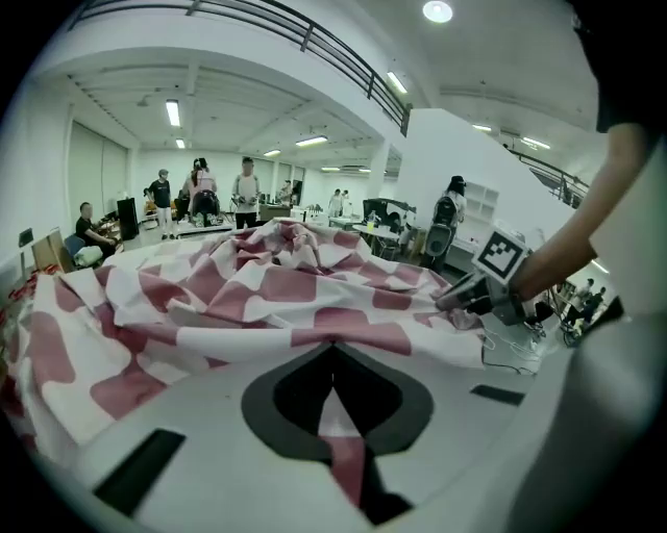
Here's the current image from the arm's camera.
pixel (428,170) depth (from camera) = 3.04 m
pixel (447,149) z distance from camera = 2.60 m
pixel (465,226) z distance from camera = 2.74 m
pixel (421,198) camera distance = 3.32 m
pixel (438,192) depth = 3.01 m
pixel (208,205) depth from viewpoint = 1.50 m
